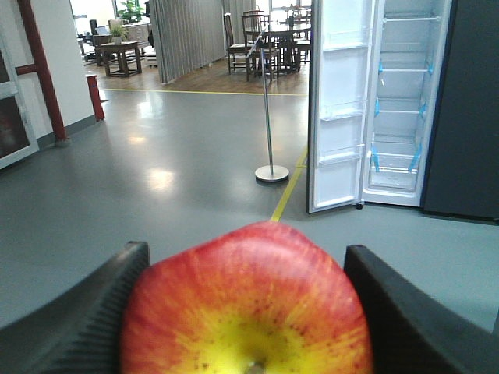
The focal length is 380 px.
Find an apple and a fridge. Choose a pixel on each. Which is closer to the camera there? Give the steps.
Apple: at (253, 301), depth: about 9.1 cm
Fridge: at (378, 50), depth: about 213.0 cm
Depths: 9.1 < 213.0
Answer: apple
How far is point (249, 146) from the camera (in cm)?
368.7
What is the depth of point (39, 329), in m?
0.072
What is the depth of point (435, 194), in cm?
232.3
